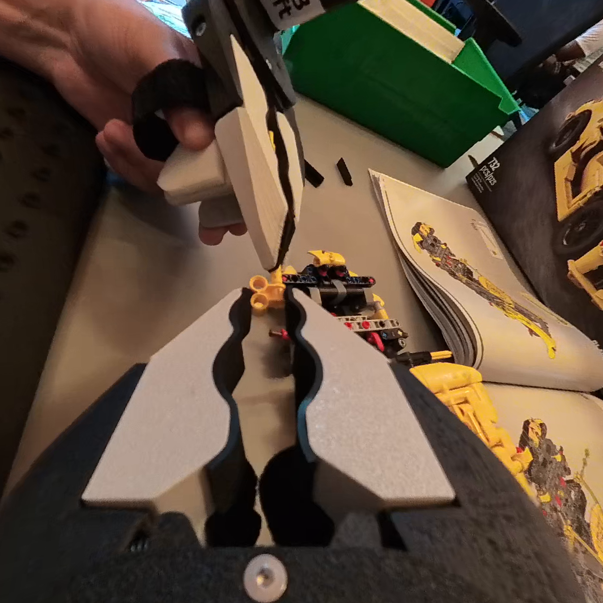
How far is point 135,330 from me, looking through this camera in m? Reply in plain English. Roughly 0.191 meters from the viewpoint.
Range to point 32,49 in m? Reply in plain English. I'd say 0.209 meters.
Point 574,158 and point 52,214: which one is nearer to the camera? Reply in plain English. Point 52,214 is closer to the camera.
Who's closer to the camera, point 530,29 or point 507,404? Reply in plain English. Looks like point 507,404.
